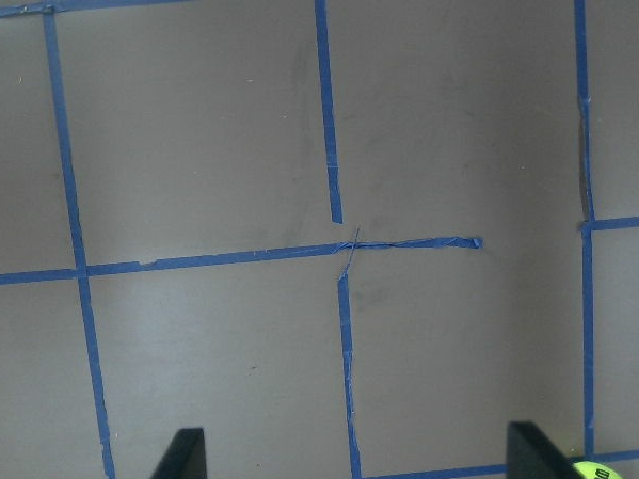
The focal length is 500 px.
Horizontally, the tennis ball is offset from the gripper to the right.
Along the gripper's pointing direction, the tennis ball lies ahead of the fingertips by 11.2 inches.
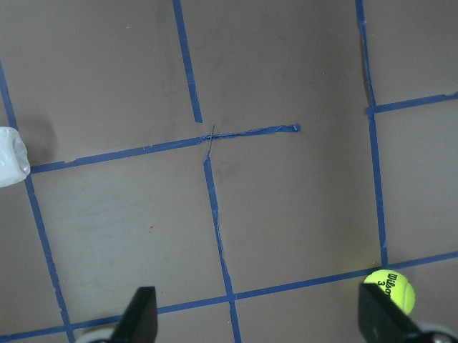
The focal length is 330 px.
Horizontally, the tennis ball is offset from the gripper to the right.
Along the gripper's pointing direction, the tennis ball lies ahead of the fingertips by 11.0 inches.
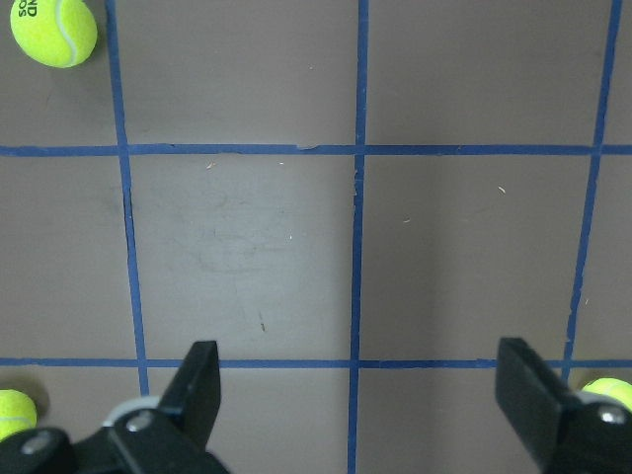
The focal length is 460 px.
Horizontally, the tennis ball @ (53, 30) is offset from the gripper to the left.
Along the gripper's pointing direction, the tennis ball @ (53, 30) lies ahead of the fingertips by 10.2 inches.
